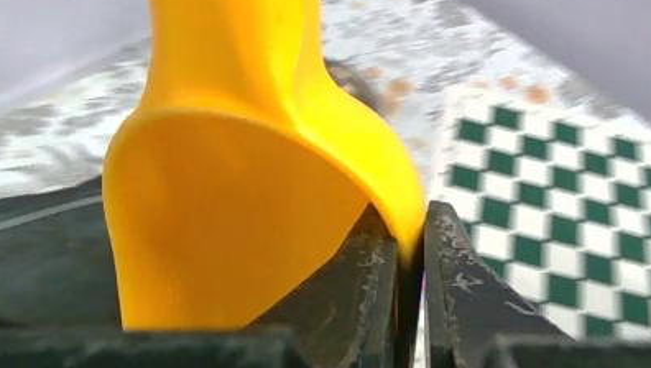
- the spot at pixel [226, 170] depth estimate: 0.118 m
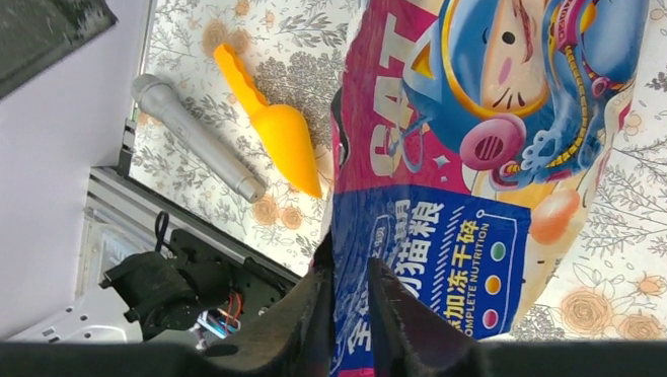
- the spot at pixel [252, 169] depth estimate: 0.543 m
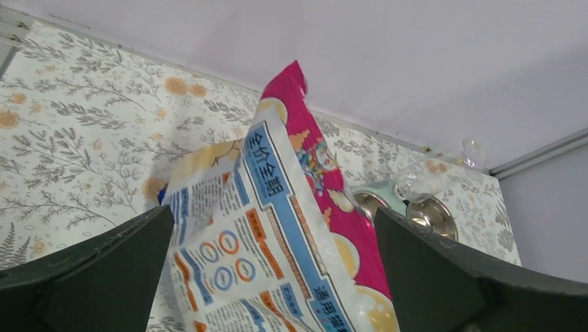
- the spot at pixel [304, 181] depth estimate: 0.288 m
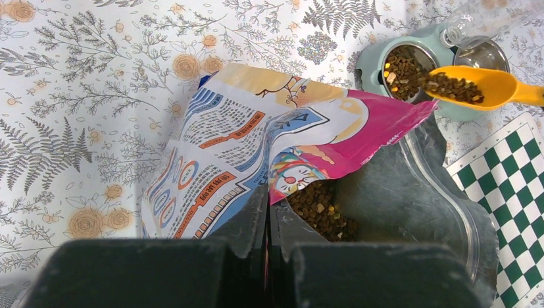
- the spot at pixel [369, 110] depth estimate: 0.177 m
